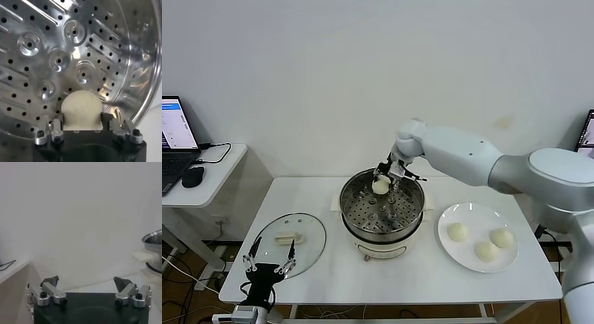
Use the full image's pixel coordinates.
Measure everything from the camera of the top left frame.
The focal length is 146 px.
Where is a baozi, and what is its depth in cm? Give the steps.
Pixel: (81, 111)
Endpoints: (61, 111), (102, 109)
Span in the image = √((102 - 61)² + (111 - 109)²) = 41 px
Actual span ≈ 6.7 cm
Depth = focal length · actual span / span in the image = 146 · 6.7 / 41 = 23.9 cm
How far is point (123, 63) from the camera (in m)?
0.290
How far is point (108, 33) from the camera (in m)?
0.259
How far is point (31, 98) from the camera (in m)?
0.235
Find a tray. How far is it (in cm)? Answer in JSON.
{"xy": [23, 57], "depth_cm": 21.3}
